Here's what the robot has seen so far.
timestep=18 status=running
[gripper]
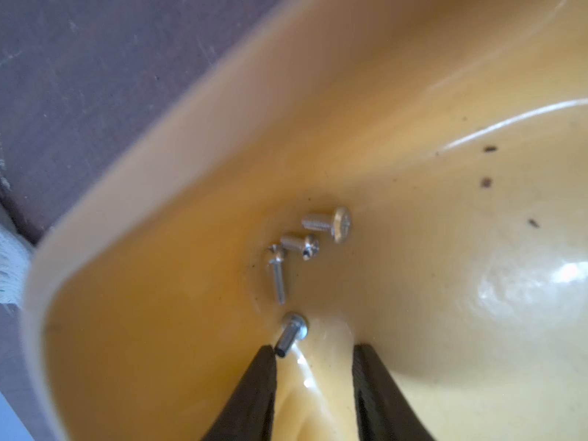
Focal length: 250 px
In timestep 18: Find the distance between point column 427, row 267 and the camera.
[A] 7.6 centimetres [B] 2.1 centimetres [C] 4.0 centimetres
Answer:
A
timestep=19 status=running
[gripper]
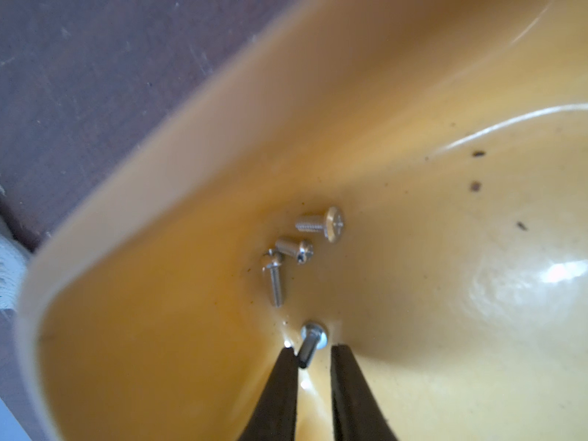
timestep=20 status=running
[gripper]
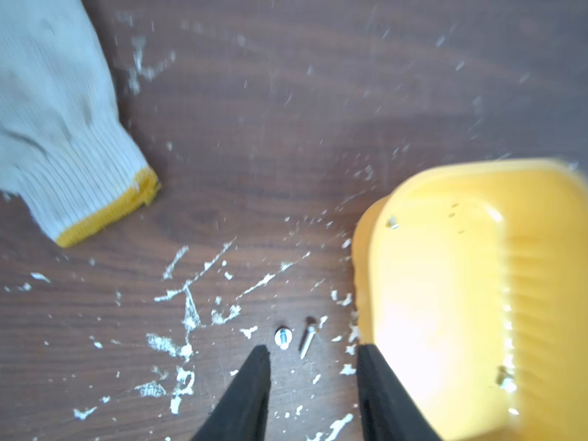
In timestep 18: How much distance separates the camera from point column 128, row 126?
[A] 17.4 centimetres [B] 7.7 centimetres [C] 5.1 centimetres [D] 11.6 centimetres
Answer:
D
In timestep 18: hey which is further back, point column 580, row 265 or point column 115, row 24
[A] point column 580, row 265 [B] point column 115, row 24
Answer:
B
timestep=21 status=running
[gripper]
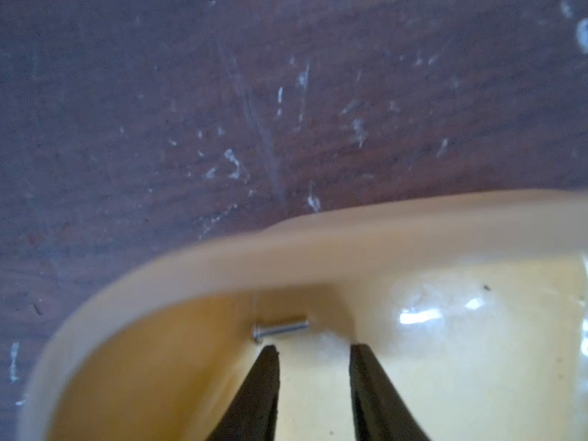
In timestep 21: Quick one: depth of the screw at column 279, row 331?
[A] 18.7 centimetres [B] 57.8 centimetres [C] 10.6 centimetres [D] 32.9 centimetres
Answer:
C
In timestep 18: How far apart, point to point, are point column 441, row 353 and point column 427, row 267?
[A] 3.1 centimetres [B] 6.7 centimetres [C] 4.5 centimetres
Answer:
A
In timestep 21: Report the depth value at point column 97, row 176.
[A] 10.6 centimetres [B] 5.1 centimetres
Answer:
A
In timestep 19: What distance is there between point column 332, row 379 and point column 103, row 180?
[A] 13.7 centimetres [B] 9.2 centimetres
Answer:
A
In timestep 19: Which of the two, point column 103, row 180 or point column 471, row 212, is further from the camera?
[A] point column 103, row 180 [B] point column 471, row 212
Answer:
A
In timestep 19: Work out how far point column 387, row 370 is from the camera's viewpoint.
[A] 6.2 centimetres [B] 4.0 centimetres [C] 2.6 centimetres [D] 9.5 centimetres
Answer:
D
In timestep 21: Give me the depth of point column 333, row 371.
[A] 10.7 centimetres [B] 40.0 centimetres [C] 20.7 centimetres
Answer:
A
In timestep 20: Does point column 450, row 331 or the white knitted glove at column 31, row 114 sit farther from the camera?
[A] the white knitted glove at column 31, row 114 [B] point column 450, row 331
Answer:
B
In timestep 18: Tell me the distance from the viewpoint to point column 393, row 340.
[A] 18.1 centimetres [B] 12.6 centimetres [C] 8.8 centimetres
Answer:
C
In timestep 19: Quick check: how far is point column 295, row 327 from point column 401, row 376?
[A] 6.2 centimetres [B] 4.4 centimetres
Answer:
B
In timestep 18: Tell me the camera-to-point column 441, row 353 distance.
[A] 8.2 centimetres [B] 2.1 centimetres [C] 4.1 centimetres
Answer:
A
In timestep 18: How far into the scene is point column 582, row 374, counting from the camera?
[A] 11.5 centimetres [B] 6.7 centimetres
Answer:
B
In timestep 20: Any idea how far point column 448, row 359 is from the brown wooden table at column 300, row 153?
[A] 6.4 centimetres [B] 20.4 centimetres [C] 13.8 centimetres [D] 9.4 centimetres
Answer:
B
